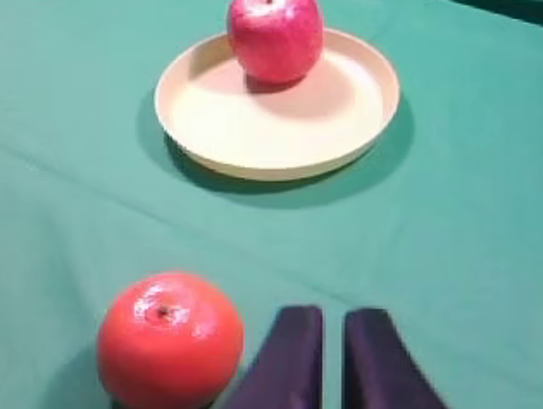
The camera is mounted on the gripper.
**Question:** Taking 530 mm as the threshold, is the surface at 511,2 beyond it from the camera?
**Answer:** Yes

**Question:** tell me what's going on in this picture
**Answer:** a pinkish-red, apple-like fruit sits on a round cream plate on a green surface. a shiny orange-red round fruit is on the surface nearer the camera, and two dark gripper fingers poke in from the bottom edge.

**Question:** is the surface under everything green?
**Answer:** yes, it's green

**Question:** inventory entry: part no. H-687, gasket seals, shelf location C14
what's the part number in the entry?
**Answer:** H-687

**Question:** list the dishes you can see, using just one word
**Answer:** plate

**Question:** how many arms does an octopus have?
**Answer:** eight arms

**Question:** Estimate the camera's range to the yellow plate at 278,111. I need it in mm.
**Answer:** 652 mm

